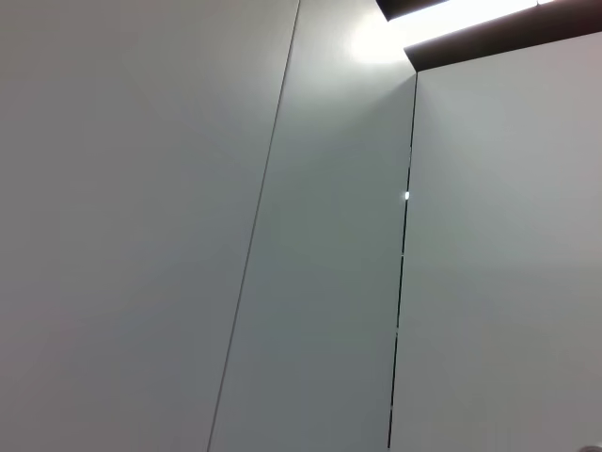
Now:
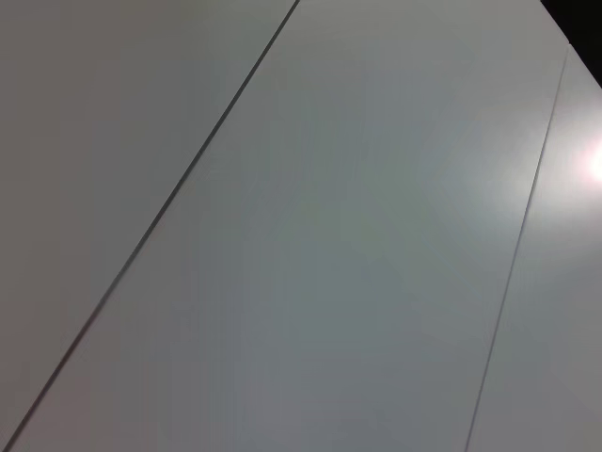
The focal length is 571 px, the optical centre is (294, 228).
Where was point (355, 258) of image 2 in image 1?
[85, 151]
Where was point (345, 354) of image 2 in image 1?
[83, 266]
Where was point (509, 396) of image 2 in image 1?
[271, 281]
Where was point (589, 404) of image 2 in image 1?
[343, 275]
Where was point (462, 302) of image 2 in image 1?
[219, 193]
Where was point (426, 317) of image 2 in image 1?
[181, 213]
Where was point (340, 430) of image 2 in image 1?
[85, 352]
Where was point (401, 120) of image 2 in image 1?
out of view
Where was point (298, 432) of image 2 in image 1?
[27, 366]
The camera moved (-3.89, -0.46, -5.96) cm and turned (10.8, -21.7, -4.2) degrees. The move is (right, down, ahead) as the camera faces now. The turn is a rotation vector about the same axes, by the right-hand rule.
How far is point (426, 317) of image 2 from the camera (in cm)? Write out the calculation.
Match in image 1: (181, 213)
Lens distortion: small
Without the rotation = (181, 213) rotated by (-10.8, 21.7, 4.2) degrees = (398, 322)
Shift in x = 398 - 426 = -28 px
Pixels from centre = 398 - 294 = 104 px
Depth = (focal length * move right - pixels from centre * move ahead) / shift = (571 * (-3.89) - 104 * (-5.96)) / (-28) = (-2221.19 - (-619.84)) / (-28) = -1601.35 / (-28) = 57.2 cm
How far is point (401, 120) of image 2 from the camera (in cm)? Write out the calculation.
Match in image 1: out of view, so can't triangulate
Depth ~ 59.7 cm
